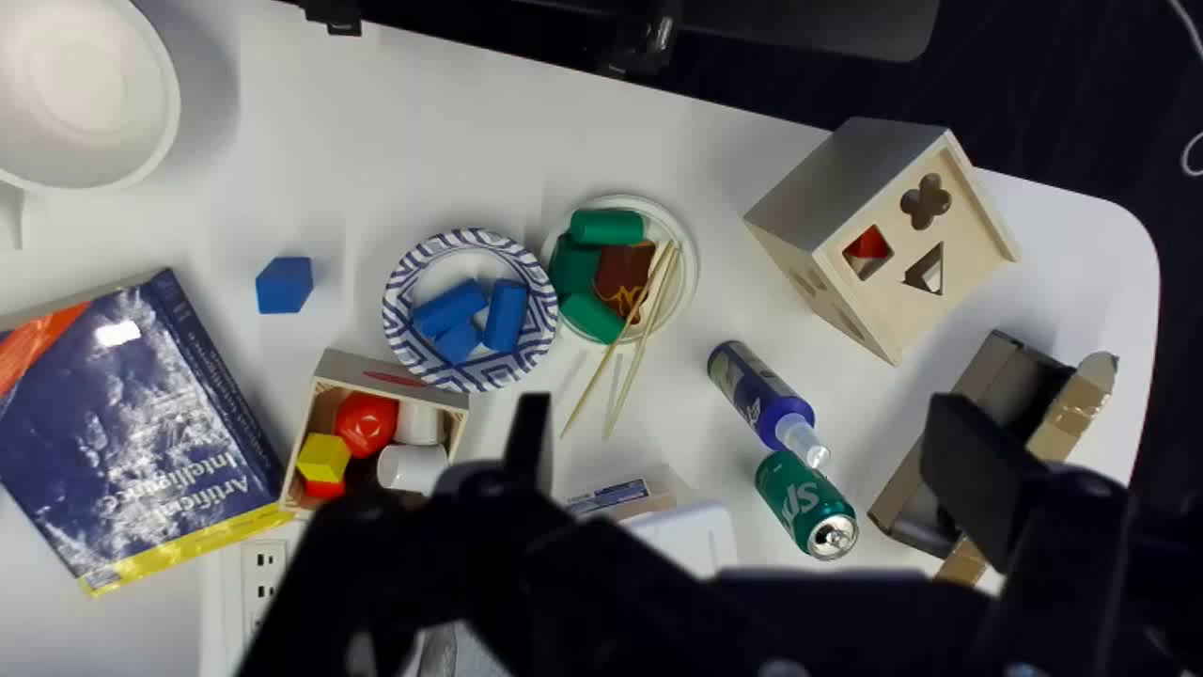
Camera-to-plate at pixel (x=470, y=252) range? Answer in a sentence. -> The estimated depth of the plate at pixel (x=470, y=252) from the camera is 618 millimetres.
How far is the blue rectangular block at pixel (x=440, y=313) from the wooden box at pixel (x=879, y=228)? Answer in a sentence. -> In the real scene, the blue rectangular block at pixel (x=440, y=313) and the wooden box at pixel (x=879, y=228) are separated by 377 millimetres, point to point.
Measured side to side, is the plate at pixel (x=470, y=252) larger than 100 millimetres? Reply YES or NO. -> YES
